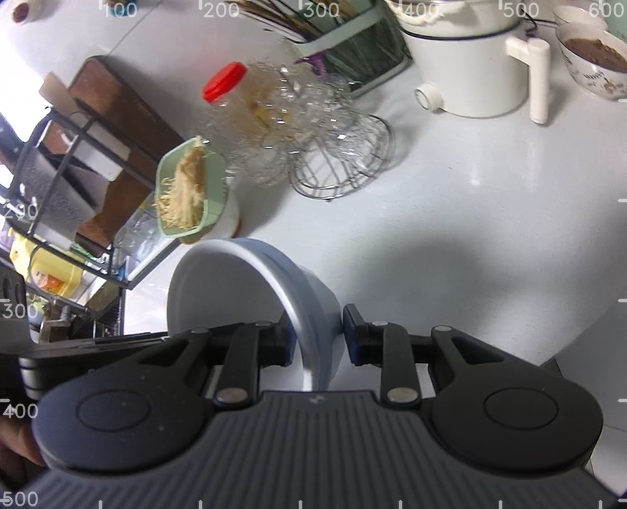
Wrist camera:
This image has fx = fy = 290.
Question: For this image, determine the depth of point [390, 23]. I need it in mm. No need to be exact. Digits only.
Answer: 383

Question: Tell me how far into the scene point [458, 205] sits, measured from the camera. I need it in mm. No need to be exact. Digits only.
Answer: 296

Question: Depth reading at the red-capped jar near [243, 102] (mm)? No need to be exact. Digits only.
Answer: 382

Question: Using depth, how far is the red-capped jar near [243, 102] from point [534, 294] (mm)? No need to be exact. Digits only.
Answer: 436

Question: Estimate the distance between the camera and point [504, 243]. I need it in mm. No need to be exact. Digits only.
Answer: 251

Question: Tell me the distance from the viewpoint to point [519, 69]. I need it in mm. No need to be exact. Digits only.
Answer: 243

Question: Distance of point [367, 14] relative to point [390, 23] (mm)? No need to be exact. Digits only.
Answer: 62

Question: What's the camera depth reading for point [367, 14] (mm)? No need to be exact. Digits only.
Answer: 347

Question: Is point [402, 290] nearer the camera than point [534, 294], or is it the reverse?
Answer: point [534, 294]

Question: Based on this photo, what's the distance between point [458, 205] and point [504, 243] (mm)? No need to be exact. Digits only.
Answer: 70

